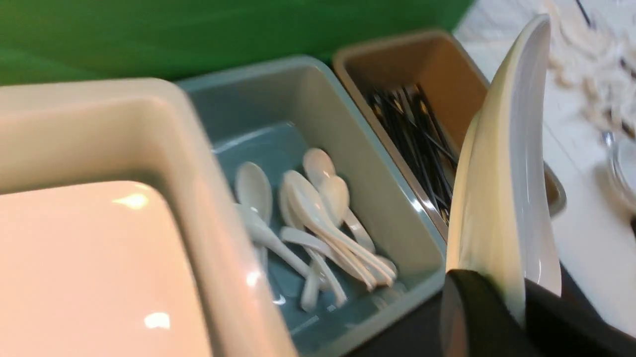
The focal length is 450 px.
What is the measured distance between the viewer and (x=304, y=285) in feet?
1.65

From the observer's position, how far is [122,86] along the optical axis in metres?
0.37

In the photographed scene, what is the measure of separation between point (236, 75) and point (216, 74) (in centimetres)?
2.1

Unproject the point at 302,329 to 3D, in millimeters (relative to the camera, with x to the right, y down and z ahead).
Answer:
(-19, 156, 478)

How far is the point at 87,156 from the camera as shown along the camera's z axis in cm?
39.1

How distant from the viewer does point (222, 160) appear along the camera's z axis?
0.54m

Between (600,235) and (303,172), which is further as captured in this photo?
(600,235)

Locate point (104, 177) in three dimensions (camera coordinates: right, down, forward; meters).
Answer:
(-0.203, -0.006, 0.423)

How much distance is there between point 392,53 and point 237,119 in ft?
0.78

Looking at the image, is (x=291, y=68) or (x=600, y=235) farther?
(x=600, y=235)

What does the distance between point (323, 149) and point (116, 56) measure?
0.27 m

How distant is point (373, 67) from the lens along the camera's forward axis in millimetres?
612

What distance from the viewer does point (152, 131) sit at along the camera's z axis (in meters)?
0.39

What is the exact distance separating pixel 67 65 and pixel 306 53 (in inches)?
10.40

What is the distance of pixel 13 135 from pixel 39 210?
6.6 centimetres

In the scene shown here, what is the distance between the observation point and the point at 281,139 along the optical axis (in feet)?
1.91

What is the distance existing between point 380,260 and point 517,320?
44.5 centimetres

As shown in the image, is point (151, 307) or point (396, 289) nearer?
point (151, 307)

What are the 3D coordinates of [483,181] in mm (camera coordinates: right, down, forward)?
(42, -1, 115)

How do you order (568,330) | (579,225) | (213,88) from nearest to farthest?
(568,330), (213,88), (579,225)

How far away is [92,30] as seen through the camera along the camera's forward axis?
1.161ft

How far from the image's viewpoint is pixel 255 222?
0.49 m

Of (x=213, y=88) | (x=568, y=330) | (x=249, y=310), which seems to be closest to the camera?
(x=568, y=330)
